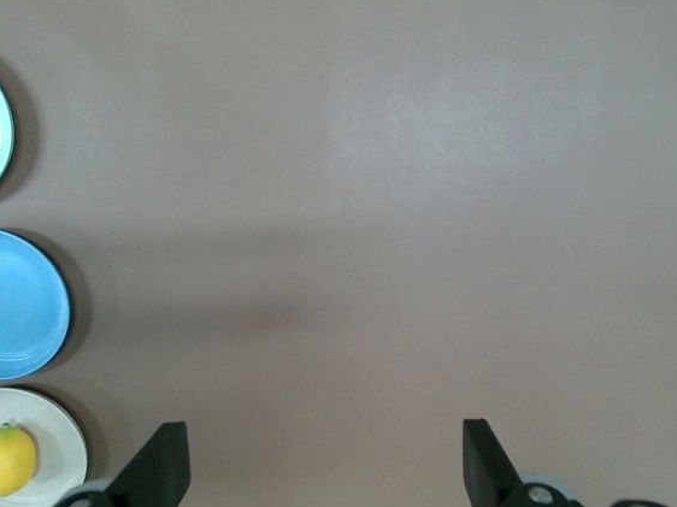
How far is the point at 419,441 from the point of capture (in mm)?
639

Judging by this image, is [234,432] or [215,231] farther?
[234,432]

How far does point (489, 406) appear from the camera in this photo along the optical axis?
0.626 metres

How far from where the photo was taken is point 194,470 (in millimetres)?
660

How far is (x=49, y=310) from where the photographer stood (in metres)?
0.614

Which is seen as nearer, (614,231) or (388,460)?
(614,231)

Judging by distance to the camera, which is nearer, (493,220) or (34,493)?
(493,220)

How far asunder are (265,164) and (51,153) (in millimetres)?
270

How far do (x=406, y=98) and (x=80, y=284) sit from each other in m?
0.484

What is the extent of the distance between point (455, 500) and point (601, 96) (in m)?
0.574

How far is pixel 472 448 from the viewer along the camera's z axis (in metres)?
0.132

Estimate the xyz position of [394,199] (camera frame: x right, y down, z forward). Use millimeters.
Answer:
(71, -68, 586)

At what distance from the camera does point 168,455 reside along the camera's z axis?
0.134 metres

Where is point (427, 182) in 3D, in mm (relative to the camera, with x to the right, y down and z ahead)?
(111, -89, 581)

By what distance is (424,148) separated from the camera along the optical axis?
1.884 feet

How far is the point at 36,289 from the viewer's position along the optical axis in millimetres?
612

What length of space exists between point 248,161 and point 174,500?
1.603ft

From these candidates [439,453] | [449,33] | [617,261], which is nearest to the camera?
[449,33]

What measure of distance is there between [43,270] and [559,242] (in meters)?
0.659

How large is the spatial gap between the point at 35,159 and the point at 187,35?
248mm

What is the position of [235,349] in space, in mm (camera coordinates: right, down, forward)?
(-137, 129, 628)

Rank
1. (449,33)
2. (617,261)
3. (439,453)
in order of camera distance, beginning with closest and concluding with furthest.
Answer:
1. (449,33)
2. (617,261)
3. (439,453)

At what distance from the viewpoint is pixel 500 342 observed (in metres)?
0.611
